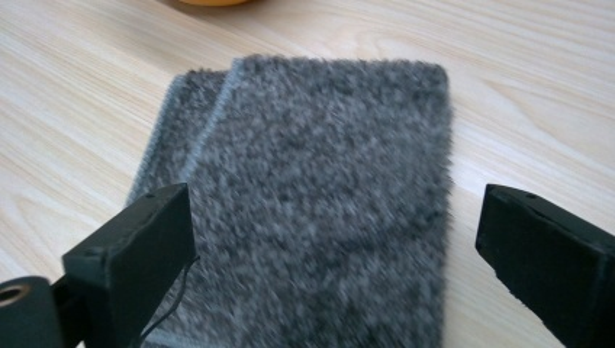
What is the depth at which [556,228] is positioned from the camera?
2.59 inches

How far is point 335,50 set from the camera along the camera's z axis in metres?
0.201

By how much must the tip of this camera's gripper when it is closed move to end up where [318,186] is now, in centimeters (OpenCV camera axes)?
(-0.3, 0.0, 4.1)

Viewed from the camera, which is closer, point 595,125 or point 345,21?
point 595,125

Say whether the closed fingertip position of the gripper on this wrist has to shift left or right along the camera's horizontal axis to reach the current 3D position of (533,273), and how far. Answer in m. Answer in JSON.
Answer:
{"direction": "right", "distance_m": 0.043}

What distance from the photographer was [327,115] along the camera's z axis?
0.558 ft

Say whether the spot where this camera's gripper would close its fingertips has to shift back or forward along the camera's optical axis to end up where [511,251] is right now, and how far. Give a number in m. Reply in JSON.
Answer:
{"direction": "back", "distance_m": 0.034}

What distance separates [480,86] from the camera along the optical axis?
18.2 cm

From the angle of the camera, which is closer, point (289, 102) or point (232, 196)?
point (232, 196)

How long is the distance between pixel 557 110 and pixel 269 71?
0.164m

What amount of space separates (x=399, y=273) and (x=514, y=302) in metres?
0.054

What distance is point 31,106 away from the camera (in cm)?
20.3

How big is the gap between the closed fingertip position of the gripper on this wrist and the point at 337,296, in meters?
0.050

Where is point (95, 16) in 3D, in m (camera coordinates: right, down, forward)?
(-0.157, -0.116, 0.231)

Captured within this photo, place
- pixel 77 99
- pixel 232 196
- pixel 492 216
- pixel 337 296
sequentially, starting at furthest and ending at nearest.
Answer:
1. pixel 77 99
2. pixel 232 196
3. pixel 337 296
4. pixel 492 216

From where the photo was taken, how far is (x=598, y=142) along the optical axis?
0.164 meters

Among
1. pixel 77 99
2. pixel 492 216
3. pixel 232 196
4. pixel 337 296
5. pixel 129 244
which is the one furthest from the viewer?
pixel 77 99

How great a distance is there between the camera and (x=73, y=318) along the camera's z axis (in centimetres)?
5.6

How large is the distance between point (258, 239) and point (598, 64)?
216 mm

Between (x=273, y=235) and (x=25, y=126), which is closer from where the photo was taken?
(x=273, y=235)

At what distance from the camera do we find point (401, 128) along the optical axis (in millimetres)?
164

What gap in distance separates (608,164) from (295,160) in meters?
0.159

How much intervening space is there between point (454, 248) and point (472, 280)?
15mm

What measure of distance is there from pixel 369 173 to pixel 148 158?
0.399 ft

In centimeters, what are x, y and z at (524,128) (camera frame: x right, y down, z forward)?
(11.8, -2.5, 17.0)

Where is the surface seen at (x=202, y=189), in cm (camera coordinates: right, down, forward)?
(-5.3, 0.8, 16.0)

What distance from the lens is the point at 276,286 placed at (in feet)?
0.455
